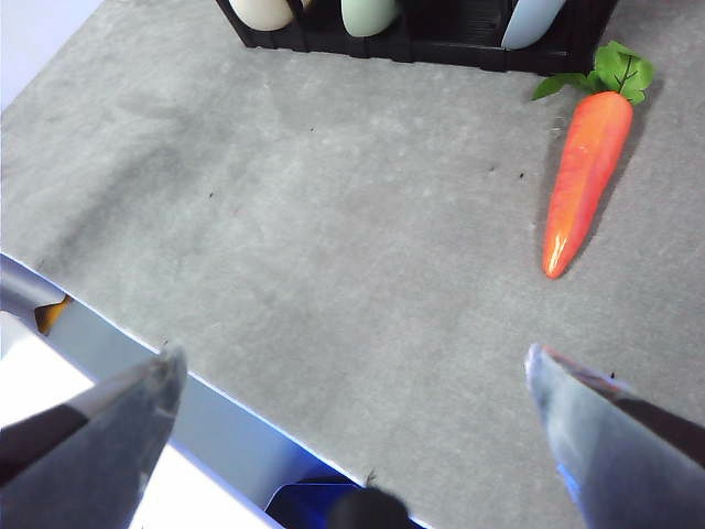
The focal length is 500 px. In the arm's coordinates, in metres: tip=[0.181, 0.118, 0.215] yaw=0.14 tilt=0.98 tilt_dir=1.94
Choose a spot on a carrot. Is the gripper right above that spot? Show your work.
Carrot: at (598, 131)
Where the gripper would land: (462, 484)
Gap right in the image: about 0.120 m
Gap up in the image: about 0.211 m
Image right, in the arm's axes = (cos(yaw), sin(yaw)) = (cos(0.14), sin(0.14)) = (0.990, 0.140)
Image up, in the arm's axes = (-sin(yaw), cos(yaw)) = (-0.140, 0.990)
Move = gap right * image right + gap up * image up = 0.120 * (0.990, 0.140) + 0.211 * (-0.140, 0.990) = (0.089, 0.226) m
Goal = tip + move = (0.181, 0.118) + (0.089, 0.226) = (0.270, 0.344) m
Length of the move = sqrt(0.089^2 + 0.226^2) = 0.243 m
Lined up (within 0.02 m)? 0.243 >= 0.02, so no
